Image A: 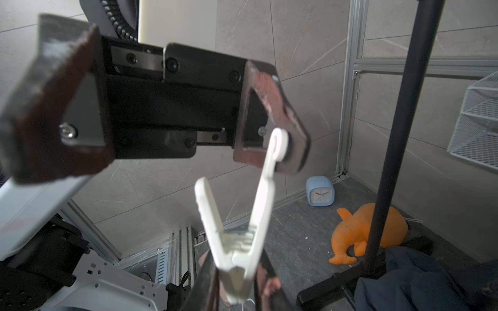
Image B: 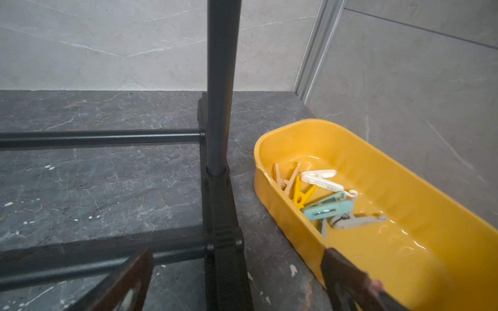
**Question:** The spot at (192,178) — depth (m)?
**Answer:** Roughly 0.24 m.

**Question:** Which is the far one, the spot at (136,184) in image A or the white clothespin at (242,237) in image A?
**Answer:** The spot at (136,184) in image A, it's more distant.

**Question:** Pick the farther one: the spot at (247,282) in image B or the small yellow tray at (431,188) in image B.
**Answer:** The small yellow tray at (431,188) in image B is farther.

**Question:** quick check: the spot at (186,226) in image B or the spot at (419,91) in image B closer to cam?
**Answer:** The spot at (186,226) in image B is closer to the camera.

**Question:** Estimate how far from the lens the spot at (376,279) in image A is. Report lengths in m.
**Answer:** Approximately 0.43 m.

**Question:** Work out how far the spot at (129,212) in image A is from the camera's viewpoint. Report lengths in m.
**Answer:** Roughly 0.62 m.

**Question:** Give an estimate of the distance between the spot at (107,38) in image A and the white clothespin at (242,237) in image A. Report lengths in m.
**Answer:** It's about 0.12 m.

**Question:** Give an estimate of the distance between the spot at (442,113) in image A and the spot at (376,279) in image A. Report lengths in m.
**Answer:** Just about 0.42 m.

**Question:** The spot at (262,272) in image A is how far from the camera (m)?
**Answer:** It's about 0.07 m away.

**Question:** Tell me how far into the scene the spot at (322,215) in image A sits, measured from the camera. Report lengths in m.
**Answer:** It's about 0.62 m away.

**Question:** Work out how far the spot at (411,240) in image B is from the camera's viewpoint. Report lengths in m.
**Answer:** Depth: 0.21 m.

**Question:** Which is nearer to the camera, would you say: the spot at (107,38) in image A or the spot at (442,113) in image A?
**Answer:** I'd say the spot at (107,38) in image A.

